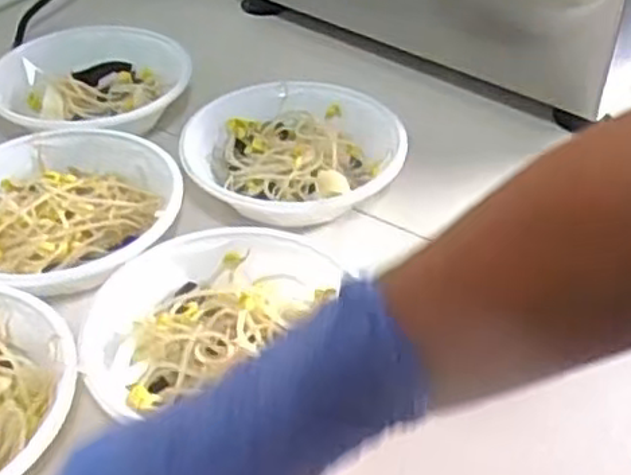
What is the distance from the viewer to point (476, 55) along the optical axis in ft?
2.881

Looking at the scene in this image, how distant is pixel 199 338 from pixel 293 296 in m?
0.076

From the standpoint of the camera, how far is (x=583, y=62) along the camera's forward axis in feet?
2.754

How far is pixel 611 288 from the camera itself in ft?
0.922

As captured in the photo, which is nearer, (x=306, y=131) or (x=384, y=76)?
(x=306, y=131)

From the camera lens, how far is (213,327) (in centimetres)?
50.6

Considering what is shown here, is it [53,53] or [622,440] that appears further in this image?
[53,53]

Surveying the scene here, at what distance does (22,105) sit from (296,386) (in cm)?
57.9

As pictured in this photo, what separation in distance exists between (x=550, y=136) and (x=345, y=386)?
0.534 metres

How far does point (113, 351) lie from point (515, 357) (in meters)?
0.281

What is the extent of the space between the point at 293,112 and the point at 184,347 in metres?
0.281

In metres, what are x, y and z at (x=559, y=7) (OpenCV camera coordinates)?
(0.250, -0.236, 0.843)

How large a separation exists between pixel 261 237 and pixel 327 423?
0.934 ft

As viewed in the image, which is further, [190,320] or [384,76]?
[384,76]

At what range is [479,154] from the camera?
29.56 inches

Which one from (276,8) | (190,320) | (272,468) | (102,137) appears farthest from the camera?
(276,8)

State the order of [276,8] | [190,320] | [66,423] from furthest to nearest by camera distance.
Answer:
[276,8] → [190,320] → [66,423]

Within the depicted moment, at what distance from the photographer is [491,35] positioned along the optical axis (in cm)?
88.0

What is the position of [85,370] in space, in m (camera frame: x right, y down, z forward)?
(-0.126, 0.073, 0.460)

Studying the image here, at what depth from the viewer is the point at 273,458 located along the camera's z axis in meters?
0.276

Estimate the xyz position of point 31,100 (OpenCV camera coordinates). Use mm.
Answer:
(-260, -126, 768)

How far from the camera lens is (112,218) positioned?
0.587 m

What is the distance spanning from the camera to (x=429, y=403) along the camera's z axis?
294 millimetres
